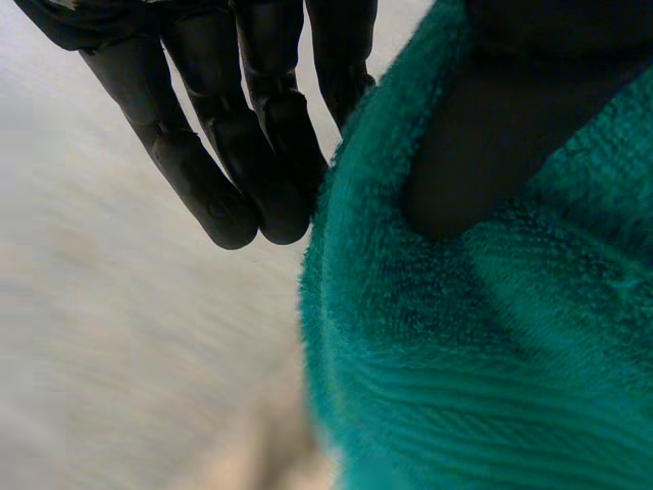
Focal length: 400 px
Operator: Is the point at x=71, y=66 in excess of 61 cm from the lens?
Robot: nope
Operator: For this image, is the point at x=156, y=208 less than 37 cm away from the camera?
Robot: nope
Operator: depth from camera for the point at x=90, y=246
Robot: 47.2 cm.
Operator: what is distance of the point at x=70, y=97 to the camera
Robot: Approximately 47.0 cm.
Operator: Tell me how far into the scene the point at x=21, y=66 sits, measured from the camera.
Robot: 45.6 cm or so.
